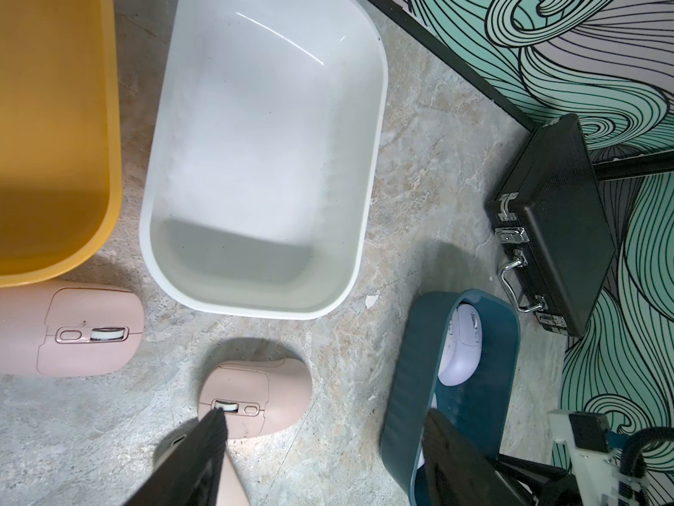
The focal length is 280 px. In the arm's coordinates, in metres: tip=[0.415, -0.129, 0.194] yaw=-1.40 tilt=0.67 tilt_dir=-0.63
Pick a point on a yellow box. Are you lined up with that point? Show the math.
Yellow box: at (11, 174)
Where the gripper would land if it went straight down: (222, 313)
Offset right in the picture ≈ -0.130 m
Offset up in the picture ≈ 0.099 m
Picture right, in the arm's axes = (cos(yaw), sin(yaw)) = (cos(-1.40), sin(-1.40)) = (0.170, -0.985)
Picture up, in the arm's axes = (-sin(yaw), cos(yaw)) = (0.985, 0.170)
Move = offset right * picture right + offset up * picture up = -0.130 * (0.170, -0.985) + 0.099 * (0.985, 0.170) = (0.075, 0.145) m
New position = tip + move = (0.415, -0.129) + (0.075, 0.145) = (0.490, 0.016) m
Distance to move = sqrt(0.075^2 + 0.145^2) = 0.163 m
Lined up (within 0.02 m)? 0.163 >= 0.02, so no
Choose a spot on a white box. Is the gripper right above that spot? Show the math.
White box: at (252, 308)
Where the gripper would land if it went straight down: (222, 313)
Offset right in the picture ≈ 0.008 m
Offset up in the picture ≈ 0.014 m
Picture right, in the arm's axes = (cos(yaw), sin(yaw)) = (cos(-1.40), sin(-1.40)) = (0.170, -0.985)
Picture up, in the arm's axes = (-sin(yaw), cos(yaw)) = (0.985, 0.170)
Move = offset right * picture right + offset up * picture up = 0.008 * (0.170, -0.985) + 0.014 * (0.985, 0.170) = (0.015, -0.005) m
New position = tip + move = (0.415, -0.129) + (0.015, -0.005) = (0.430, -0.134) m
Distance to move = sqrt(0.015^2 + (-0.005)^2) = 0.016 m
Lined up (within 0.02 m)? 0.016 < 0.02, so yes
